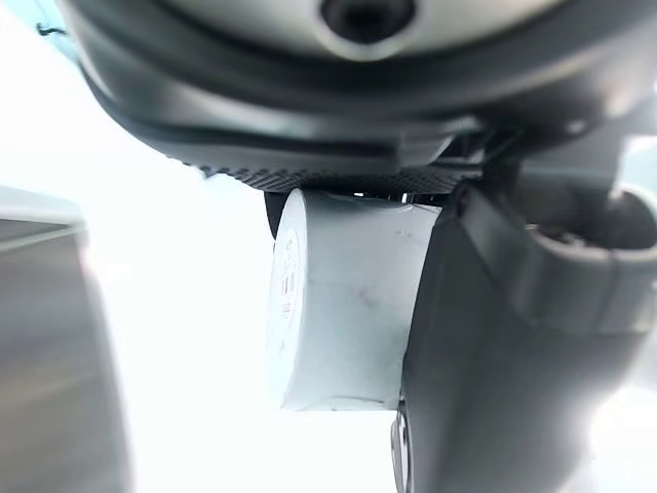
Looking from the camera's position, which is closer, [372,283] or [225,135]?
[225,135]

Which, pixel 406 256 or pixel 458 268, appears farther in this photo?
pixel 406 256

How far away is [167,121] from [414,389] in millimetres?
70

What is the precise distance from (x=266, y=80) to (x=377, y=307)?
0.051 meters

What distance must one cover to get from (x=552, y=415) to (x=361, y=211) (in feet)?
0.195

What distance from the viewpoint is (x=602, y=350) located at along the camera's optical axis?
4.5 cm

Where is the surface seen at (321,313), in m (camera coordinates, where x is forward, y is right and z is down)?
(0.072, -0.005, 0.012)

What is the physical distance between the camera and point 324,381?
2.89 inches

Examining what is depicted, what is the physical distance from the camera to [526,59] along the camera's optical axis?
1.53 inches

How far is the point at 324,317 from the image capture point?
0.072 metres

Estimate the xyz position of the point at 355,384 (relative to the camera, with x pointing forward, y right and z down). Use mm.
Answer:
(74, 3, 29)

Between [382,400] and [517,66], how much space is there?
7.0 centimetres

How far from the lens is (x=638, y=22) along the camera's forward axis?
0.036 meters

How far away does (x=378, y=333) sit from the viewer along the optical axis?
0.241 ft

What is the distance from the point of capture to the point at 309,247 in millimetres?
74

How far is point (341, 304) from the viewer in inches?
2.86

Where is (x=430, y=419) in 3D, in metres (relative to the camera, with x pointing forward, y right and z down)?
(0.063, 0.018, 0.032)

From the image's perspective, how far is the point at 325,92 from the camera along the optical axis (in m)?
0.044

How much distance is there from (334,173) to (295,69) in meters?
0.026

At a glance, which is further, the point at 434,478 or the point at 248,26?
the point at 434,478

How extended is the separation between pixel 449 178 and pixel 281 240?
0.052m
